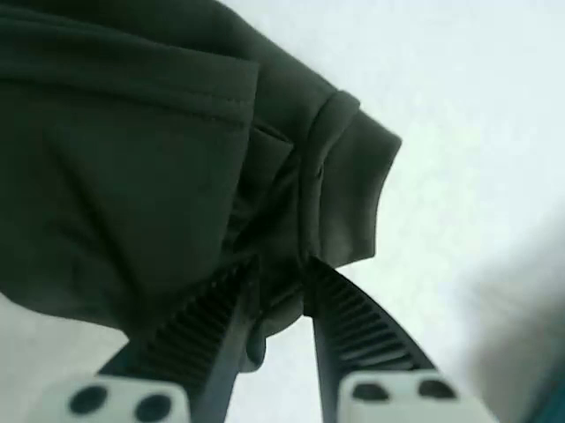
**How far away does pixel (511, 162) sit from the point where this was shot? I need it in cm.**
It's about 15.5 cm away.

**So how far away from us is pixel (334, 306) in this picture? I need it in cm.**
Looks like 10.6 cm.

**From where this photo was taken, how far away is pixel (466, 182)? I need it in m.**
Somewhere near 0.153 m.

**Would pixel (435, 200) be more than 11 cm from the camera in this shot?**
Yes.

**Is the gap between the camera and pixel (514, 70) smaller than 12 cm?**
No.

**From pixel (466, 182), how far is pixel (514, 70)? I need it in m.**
It comes to 0.047 m.

